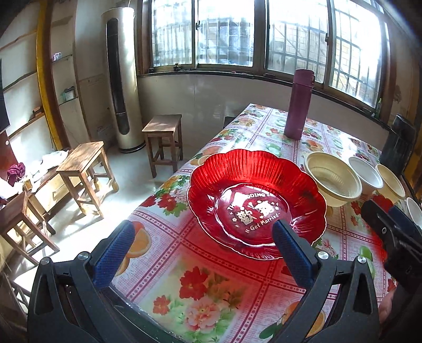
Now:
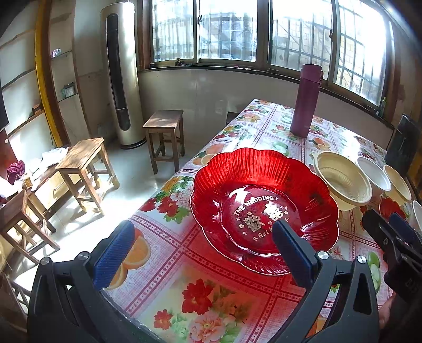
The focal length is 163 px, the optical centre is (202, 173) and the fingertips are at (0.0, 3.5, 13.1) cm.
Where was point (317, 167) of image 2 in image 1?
[307, 167]
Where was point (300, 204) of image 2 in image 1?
[290, 200]
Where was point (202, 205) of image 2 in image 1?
[199, 200]
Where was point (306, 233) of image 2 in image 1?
[295, 226]
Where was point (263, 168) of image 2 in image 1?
[255, 168]
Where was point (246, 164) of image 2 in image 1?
[240, 164]
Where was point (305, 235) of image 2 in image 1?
[294, 228]
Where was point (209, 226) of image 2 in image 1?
[205, 219]
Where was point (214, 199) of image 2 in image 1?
[209, 195]
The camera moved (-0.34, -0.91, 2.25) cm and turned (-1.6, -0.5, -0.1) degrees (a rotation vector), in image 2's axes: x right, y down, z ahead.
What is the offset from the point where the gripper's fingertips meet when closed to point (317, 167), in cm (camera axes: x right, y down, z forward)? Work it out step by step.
Same point in image 1: (307, 167)
Lens distortion: too large to triangulate
Depth ≈ 21.6 cm
Right of the camera ≈ 18.6 cm
Down from the camera ≈ -0.8 cm
From the fingertips = (right, down, depth) - fingertips = (18.6, -0.8, 21.6) - (0.0, 3.5, 13.1) = (18.6, -4.3, 8.5) cm
Would the fingertips close on that exact spot? no
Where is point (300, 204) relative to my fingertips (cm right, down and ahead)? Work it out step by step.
Same point in image 1: (290, 200)
Lens distortion: too large to triangulate
Depth ≈ 21.2 cm
Right of the camera ≈ 14.8 cm
Down from the camera ≈ 4.8 cm
From the fingertips = (right, down, depth) - fingertips = (14.8, 4.8, 21.2) - (0.0, 3.5, 13.1) = (14.8, 1.3, 8.1) cm
Would the fingertips close on that exact spot? no
